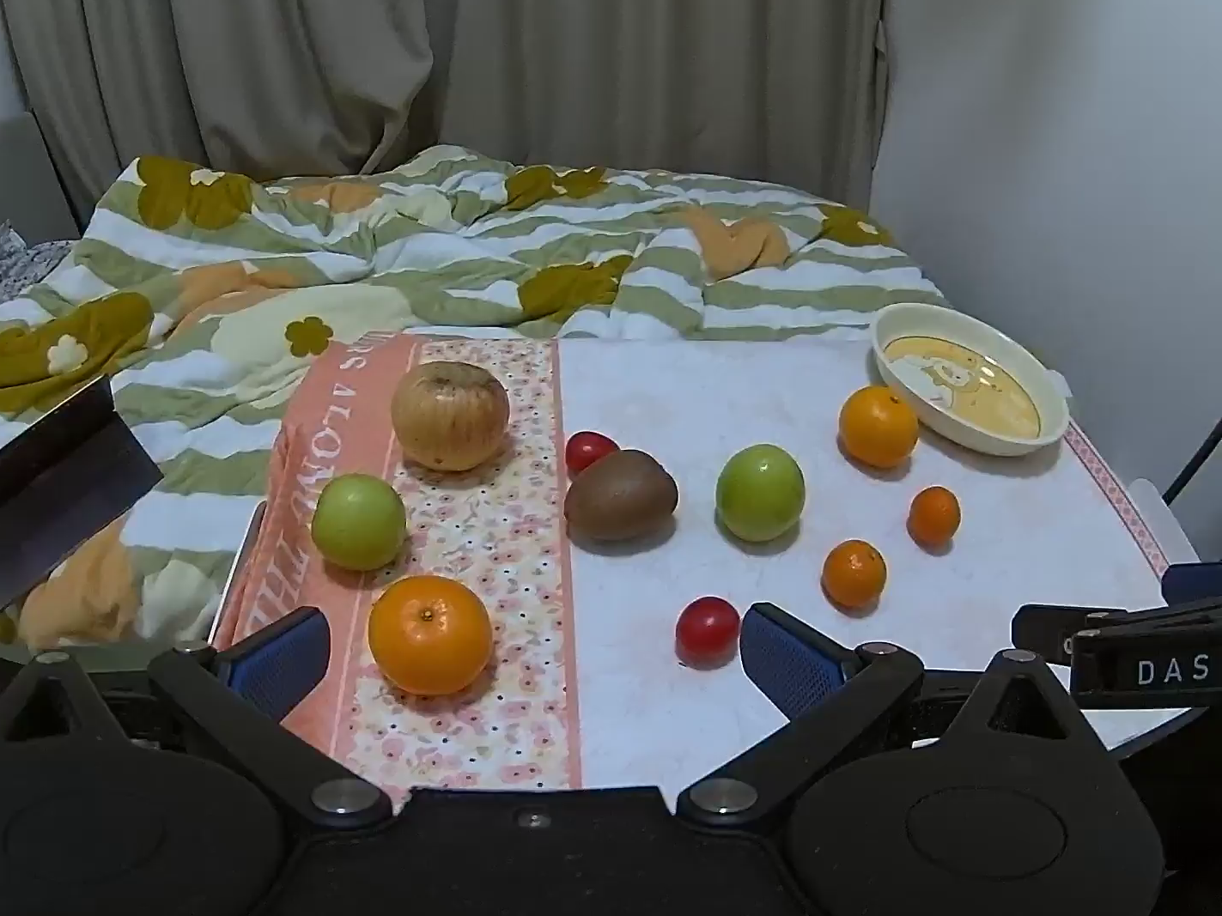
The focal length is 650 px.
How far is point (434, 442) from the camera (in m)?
0.37
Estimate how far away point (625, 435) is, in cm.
43.1
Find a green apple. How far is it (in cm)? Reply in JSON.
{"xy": [761, 489], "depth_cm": 33.7}
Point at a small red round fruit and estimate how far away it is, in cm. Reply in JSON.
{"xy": [708, 625], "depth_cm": 29.6}
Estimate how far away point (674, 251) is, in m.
0.95
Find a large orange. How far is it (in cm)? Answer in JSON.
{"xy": [428, 628], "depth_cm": 27.5}
